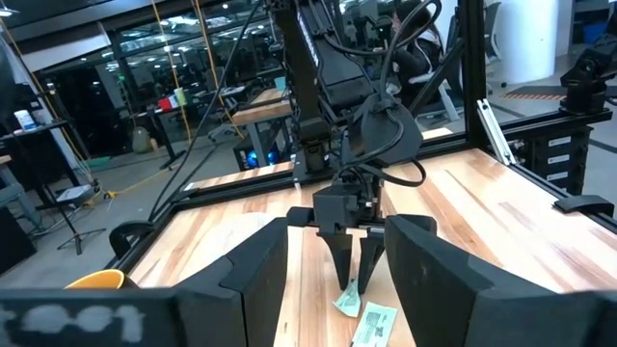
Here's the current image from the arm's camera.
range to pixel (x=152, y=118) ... 13.0 feet.
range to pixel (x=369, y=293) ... 1.3 feet.
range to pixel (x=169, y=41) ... 13.7 feet.
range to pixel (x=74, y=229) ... 9.3 feet.
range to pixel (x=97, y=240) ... 8.7 feet.
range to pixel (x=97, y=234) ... 9.1 feet.
